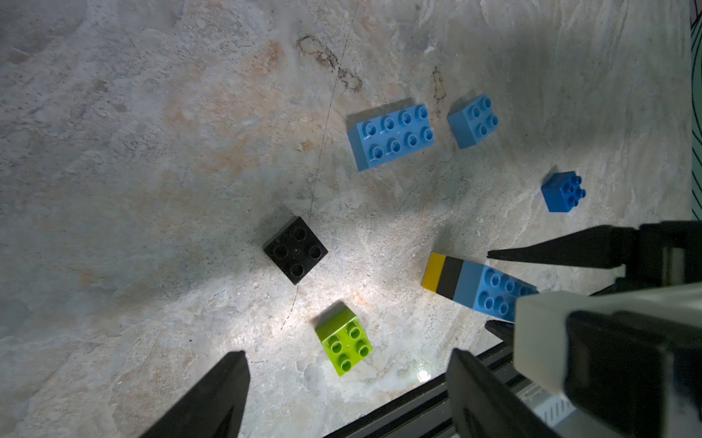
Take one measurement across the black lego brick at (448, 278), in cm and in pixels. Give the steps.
Real span ≈ 3.1 cm
Endpoints: (444, 296), (454, 258)
Span in the image = √((454 − 444)² + (296 − 258)²) = 39 px
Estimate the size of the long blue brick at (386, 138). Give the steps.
Real span ≈ 6.6 cm
Endpoints: (352, 149), (430, 125)
Span in the image = √((430 − 352)² + (149 − 125)²) = 82 px
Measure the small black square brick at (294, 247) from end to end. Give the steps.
Real span ≈ 3.2 cm
Endpoints: (279, 231), (312, 267)
Span in the image = √((312 − 279)² + (267 − 231)²) = 49 px
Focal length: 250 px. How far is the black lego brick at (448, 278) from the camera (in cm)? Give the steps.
Distance from the camera = focal length × real span / span in the image = 250 × 3.1 / 39 = 19.9 cm
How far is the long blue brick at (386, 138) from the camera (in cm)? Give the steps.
Distance from the camera = focal length × real span / span in the image = 250 × 6.6 / 82 = 20.1 cm
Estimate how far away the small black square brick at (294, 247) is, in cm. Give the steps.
Distance from the camera = focal length × real span / span in the image = 250 × 3.2 / 49 = 16.3 cm
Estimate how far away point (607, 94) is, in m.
0.323
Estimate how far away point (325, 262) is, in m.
0.194
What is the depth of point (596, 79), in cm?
31.3
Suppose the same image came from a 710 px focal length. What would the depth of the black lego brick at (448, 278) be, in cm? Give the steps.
Distance from the camera = focal length × real span / span in the image = 710 × 3.1 / 39 = 56.4 cm
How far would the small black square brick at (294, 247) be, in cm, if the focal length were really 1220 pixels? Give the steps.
Distance from the camera = focal length × real span / span in the image = 1220 × 3.2 / 49 = 79.7 cm
